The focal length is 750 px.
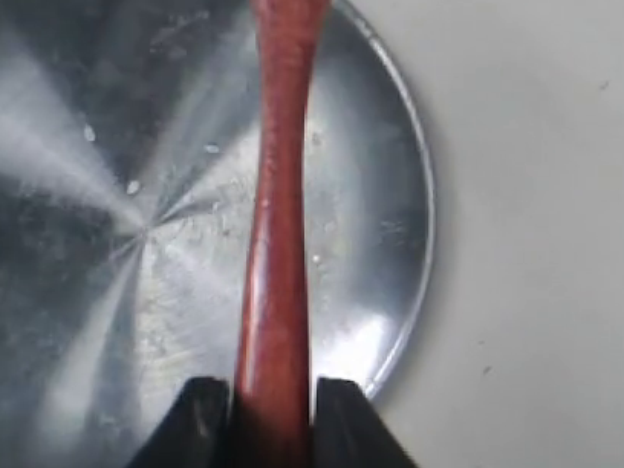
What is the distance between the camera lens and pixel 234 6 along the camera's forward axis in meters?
0.246

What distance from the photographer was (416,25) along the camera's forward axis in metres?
0.272

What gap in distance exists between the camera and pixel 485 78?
28.3cm

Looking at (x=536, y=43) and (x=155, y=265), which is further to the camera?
(x=536, y=43)

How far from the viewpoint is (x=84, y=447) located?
25.9 centimetres

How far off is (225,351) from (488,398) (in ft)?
0.361

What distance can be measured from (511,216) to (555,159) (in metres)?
0.028

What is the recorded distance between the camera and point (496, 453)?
31.0cm

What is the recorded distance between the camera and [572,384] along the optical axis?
12.40 inches

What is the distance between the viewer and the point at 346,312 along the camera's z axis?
0.278 metres

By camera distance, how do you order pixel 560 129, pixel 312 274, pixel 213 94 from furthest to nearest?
1. pixel 560 129
2. pixel 312 274
3. pixel 213 94

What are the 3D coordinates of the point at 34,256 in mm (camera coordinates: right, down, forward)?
(-91, 7, 245)

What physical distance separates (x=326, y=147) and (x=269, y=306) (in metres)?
0.165

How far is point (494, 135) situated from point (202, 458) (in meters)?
0.223

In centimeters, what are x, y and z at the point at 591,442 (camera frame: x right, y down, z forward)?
(11.6, 8.7, 32.2)

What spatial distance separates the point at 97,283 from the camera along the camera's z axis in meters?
0.253

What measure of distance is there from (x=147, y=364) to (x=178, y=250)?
4.2 cm

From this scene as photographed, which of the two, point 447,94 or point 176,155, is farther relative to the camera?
point 447,94

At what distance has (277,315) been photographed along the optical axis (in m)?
0.107

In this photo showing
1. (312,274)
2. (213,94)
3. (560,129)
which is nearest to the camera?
(213,94)

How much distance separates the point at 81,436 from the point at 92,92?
117 millimetres

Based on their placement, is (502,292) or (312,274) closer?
(312,274)

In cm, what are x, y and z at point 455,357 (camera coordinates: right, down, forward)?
(5.6, 4.8, 29.8)
